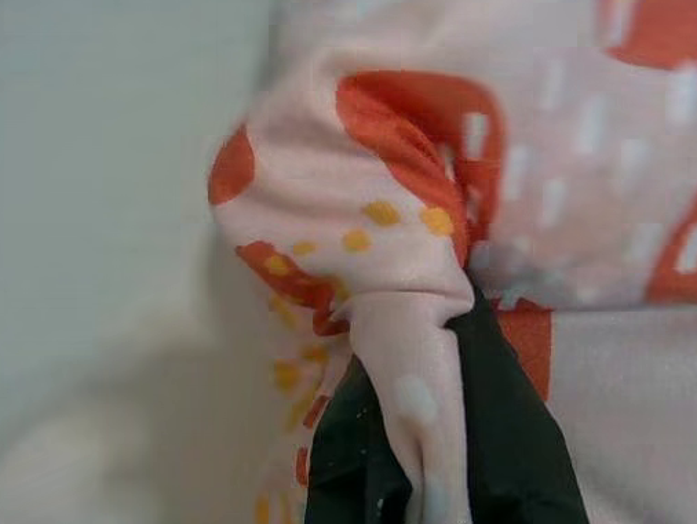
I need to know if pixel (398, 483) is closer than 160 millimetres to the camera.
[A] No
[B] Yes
[B] Yes
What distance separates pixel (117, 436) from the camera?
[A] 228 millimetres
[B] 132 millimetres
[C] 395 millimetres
[A] 228 millimetres
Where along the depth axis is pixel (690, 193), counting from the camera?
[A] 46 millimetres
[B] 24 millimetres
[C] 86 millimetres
[C] 86 millimetres
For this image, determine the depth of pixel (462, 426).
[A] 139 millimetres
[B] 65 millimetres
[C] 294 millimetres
[B] 65 millimetres
